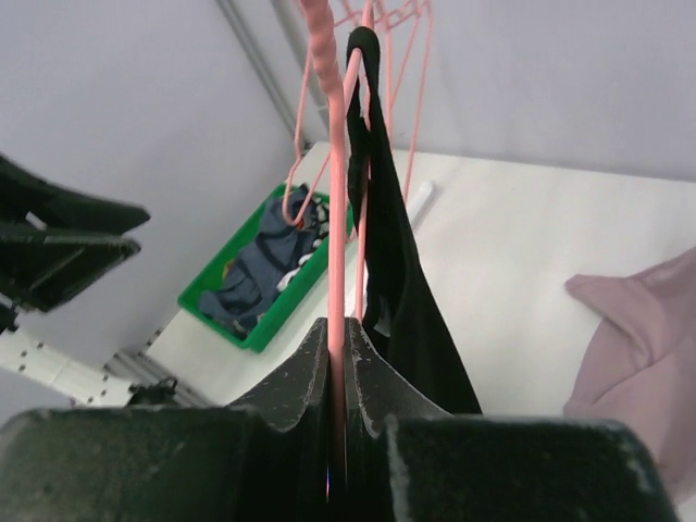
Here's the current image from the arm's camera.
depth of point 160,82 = 0.896 metres
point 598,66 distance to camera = 0.657 metres
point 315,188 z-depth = 1.072 metres
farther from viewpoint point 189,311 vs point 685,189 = point 189,311
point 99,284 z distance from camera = 0.908 metres
